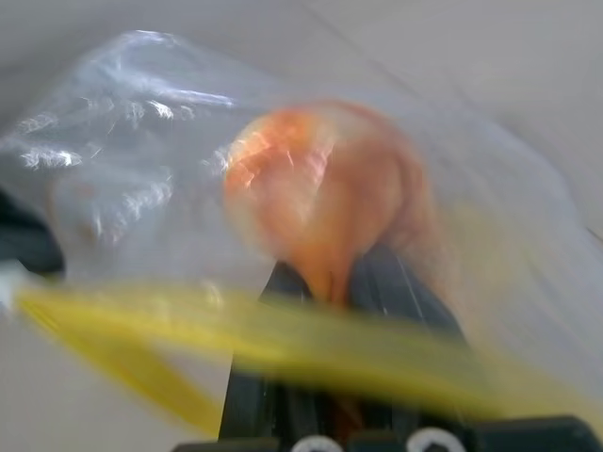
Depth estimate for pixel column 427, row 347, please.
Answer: ~7.3 centimetres
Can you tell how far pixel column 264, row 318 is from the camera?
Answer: ~8.5 centimetres
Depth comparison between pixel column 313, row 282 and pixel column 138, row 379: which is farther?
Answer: pixel column 138, row 379
